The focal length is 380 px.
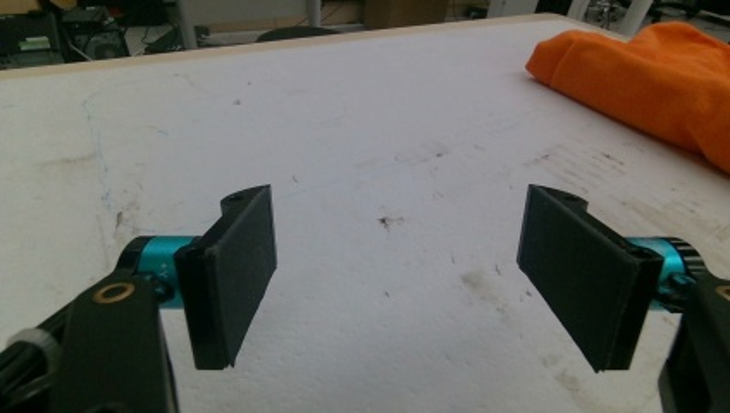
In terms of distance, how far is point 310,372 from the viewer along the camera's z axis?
0.13 metres

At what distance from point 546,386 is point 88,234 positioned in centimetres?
20.2

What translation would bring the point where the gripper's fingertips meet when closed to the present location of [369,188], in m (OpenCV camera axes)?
(-0.008, -0.012, 0.100)

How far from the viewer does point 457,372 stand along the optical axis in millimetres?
137

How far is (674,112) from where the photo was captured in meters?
0.26

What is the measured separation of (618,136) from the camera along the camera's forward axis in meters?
0.29

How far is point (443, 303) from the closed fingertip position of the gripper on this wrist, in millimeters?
66

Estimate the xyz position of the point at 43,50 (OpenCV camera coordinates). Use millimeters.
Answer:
(-944, -459, 1090)

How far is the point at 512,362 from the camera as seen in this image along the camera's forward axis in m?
0.14

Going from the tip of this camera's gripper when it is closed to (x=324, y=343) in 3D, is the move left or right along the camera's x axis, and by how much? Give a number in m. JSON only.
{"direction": "left", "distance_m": 0.025}

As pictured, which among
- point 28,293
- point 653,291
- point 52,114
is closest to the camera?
point 653,291

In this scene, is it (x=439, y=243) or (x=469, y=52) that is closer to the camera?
(x=439, y=243)

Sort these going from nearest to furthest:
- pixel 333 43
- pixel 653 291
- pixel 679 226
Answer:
1. pixel 653 291
2. pixel 679 226
3. pixel 333 43

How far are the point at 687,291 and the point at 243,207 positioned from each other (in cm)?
9.3

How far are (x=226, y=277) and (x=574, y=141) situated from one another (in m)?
0.28

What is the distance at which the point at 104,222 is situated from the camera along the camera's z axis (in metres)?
0.17

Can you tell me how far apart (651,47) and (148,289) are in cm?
46.7

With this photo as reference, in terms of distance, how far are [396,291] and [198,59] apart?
282mm

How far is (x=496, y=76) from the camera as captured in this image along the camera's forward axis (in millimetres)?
357

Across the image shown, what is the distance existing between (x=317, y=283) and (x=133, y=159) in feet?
0.45

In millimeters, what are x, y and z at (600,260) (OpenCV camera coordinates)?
(48, 11, 77)

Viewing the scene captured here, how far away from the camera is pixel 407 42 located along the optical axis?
0.41 metres

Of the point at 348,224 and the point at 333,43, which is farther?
the point at 333,43

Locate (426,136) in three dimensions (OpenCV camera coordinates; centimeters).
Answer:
(4.2, -4.9, 26.1)

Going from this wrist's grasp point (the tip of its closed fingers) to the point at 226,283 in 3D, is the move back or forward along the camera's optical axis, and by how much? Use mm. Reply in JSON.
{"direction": "back", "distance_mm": 37}

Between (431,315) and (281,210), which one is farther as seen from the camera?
(281,210)

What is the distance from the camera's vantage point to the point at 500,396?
13.2cm
